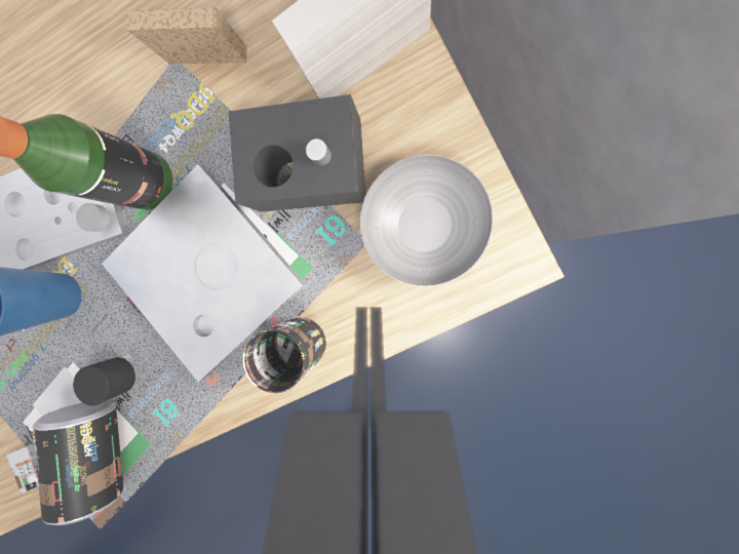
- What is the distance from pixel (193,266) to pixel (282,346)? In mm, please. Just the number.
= 138
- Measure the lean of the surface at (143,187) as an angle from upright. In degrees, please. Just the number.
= 0
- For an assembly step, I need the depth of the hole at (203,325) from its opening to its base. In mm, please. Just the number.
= 11
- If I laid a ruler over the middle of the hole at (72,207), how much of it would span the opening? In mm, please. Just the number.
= 12
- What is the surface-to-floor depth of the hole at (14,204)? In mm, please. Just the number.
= 8
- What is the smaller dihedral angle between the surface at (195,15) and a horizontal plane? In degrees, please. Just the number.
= 0
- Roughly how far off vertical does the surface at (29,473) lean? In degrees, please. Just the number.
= 89
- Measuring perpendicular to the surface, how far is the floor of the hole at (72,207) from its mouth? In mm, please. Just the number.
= 3
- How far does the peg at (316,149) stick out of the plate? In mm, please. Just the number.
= 17
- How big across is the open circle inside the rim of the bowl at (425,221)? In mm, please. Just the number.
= 125
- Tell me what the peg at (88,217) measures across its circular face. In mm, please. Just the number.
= 33
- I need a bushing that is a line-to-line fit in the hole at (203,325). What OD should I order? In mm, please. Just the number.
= 26
